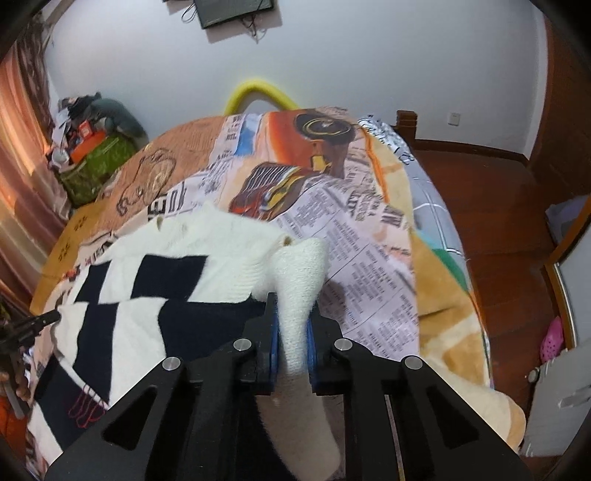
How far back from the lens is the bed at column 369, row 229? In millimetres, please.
Approximately 180 mm.
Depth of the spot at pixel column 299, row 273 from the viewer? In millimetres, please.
Approximately 116 mm.
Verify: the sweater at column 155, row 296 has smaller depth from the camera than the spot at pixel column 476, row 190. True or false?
True.
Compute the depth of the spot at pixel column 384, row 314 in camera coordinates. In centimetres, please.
Approximately 15.3 cm.
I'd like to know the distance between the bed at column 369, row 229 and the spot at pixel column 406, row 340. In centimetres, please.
Approximately 9.3 cm.
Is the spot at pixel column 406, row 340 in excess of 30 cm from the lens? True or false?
False.
